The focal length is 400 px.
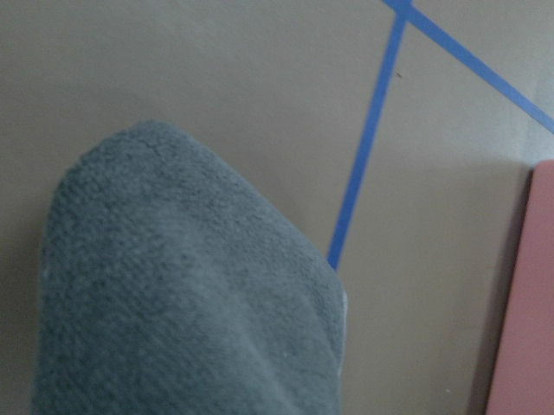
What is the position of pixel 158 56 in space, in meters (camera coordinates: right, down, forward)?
(-0.050, -0.063, 0.169)

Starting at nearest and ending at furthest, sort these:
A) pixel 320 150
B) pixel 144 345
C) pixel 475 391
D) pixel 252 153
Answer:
1. pixel 144 345
2. pixel 252 153
3. pixel 320 150
4. pixel 475 391

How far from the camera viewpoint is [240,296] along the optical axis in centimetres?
13.3

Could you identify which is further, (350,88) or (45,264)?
(350,88)

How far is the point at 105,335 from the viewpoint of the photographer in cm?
11.0

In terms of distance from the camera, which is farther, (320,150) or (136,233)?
(320,150)

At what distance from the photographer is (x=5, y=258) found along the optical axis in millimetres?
148

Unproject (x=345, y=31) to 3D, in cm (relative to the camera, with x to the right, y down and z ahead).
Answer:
(3.7, -9.6, 22.0)

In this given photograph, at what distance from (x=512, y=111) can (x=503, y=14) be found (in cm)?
7.2

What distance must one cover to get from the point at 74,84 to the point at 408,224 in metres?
0.21

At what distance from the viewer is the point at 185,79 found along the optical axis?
0.578 feet

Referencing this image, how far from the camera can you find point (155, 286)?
4.54 inches

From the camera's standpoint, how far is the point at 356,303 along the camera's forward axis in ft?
0.81

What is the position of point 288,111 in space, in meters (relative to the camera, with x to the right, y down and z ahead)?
(0.005, -0.049, 0.206)

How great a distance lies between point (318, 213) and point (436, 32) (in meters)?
0.14

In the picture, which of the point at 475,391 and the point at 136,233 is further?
the point at 475,391

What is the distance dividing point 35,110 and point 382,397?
0.26 metres

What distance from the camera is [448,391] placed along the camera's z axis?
30.9cm

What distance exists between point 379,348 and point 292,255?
0.14 m

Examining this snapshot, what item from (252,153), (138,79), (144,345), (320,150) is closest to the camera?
(144,345)

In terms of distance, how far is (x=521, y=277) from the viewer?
0.33 meters

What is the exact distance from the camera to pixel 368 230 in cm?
24.6

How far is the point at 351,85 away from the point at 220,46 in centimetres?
8.0
